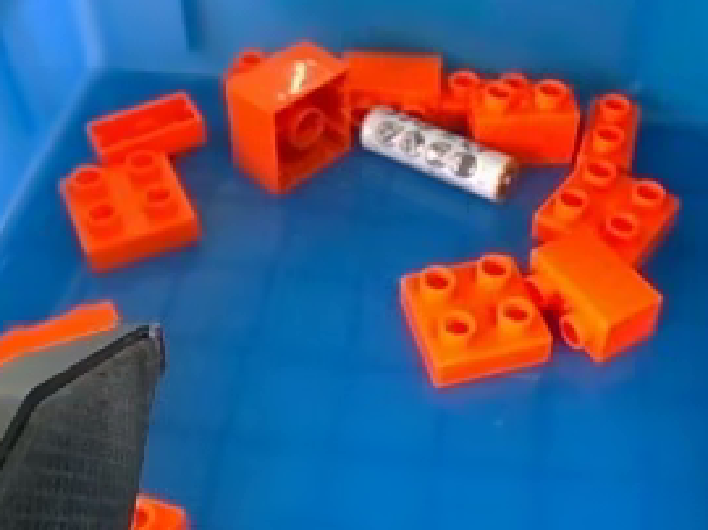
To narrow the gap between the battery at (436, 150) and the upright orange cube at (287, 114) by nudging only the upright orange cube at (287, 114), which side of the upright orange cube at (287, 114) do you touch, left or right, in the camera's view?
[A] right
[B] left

B

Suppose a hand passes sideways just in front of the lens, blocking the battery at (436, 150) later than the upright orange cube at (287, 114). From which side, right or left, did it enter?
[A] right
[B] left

B

